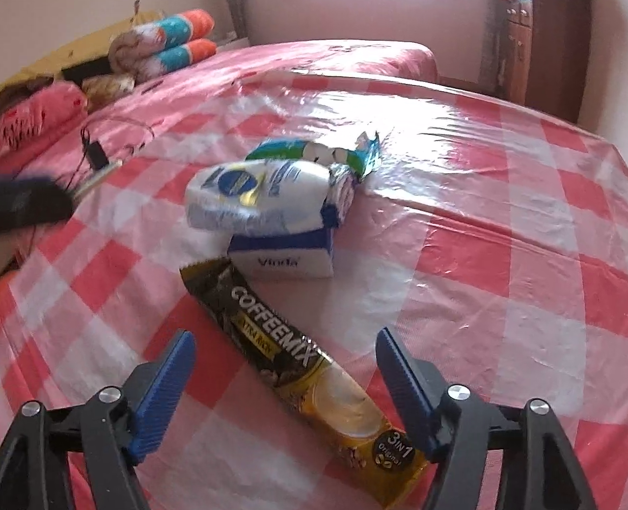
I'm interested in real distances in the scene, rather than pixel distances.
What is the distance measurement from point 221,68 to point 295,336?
1.409 m

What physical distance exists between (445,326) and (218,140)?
0.925 ft

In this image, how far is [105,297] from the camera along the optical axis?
0.565 ft

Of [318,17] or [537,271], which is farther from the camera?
[318,17]

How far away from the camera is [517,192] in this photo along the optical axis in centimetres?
19.2

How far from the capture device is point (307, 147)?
0.620 ft

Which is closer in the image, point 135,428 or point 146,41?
point 135,428

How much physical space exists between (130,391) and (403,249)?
0.497 ft

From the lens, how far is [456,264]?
0.520 feet

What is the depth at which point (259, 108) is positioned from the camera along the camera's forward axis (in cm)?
34.3

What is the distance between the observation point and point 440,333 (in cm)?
13.3

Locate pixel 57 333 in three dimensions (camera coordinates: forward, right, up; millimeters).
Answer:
(155, -184, -57)

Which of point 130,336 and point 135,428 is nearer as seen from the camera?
point 135,428

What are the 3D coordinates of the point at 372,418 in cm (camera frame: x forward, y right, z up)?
(10.0, 2.3, -6.1)

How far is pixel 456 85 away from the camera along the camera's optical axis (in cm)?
195.9

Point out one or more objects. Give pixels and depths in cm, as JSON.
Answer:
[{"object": "checked tabletop", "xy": [506, 274], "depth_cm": 14.9}, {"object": "tissue pack", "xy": [286, 252], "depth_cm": 14.9}, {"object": "coffee mix sachet", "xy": [300, 372], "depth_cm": 11.9}]

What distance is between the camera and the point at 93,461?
0.040 metres

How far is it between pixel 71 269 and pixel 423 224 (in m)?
0.277
